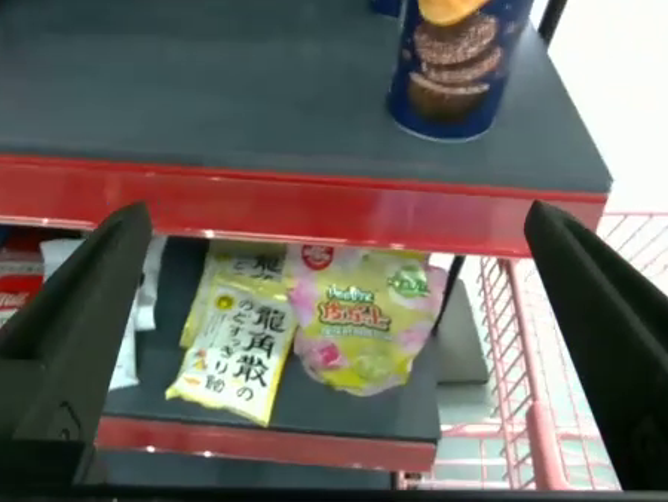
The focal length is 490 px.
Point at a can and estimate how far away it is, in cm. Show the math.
Location: (466, 14)
Endpoints: (401, 38), (510, 57)
Apparent size = √((510 - 401)² + (57 - 38)²) = 111 px
Real size ≈ 5.5 cm
Distance from the camera = focal length × real size / apparent size = 490 × 5.5 / 111 = 24.3 cm
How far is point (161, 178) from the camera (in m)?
0.269
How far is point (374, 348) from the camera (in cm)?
55.3
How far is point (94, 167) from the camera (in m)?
0.270
